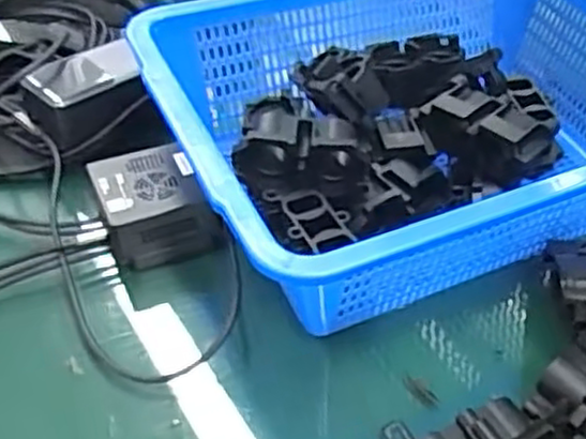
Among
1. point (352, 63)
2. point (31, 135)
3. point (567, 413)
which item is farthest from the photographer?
point (31, 135)

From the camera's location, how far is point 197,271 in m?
0.62

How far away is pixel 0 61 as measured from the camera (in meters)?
0.75

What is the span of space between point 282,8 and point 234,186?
0.818 feet

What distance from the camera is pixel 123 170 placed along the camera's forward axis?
60.7 centimetres

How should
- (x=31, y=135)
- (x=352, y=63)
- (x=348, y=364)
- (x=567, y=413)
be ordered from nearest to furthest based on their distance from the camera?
(x=567, y=413)
(x=348, y=364)
(x=352, y=63)
(x=31, y=135)

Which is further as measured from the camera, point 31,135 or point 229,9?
point 31,135

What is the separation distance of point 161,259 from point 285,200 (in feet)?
0.35

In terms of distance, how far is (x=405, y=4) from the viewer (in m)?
0.70

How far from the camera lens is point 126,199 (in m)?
0.58

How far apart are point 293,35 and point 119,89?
0.15 metres

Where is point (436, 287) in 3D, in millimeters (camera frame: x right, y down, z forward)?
(107, 50, 551)

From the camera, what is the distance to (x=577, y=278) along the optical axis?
47.8 cm

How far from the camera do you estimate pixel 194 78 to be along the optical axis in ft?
2.19

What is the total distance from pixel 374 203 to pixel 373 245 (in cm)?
14.5

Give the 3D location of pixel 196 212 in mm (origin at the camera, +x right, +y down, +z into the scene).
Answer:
(-67, -4, 584)

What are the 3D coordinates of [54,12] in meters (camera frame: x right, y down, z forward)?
(-0.218, -0.195, 0.785)

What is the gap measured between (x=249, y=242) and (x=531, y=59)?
0.42 m

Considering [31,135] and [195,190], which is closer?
[195,190]

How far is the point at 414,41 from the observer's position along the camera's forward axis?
72.4 cm

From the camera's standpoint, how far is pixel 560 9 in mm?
688

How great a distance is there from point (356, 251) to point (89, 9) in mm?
484
